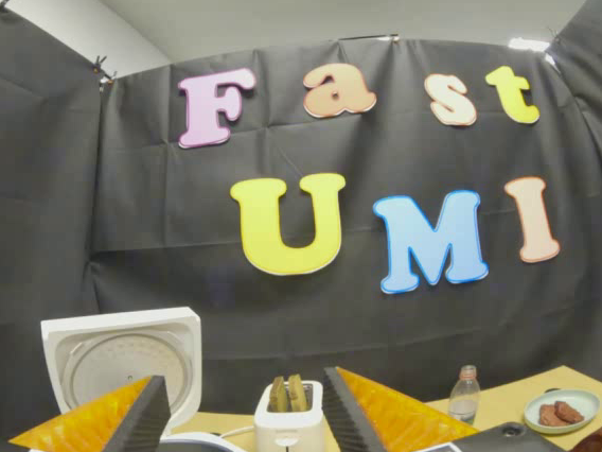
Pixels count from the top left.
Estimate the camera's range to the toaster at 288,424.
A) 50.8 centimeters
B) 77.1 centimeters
A

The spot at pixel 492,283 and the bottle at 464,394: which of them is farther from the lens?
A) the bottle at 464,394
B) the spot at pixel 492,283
B

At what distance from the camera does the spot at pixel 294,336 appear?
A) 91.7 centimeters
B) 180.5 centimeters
A

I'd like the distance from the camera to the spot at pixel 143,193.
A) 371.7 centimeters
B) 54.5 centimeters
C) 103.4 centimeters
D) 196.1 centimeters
C

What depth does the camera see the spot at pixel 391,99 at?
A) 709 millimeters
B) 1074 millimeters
B

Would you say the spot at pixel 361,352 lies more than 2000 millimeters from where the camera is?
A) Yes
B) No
B

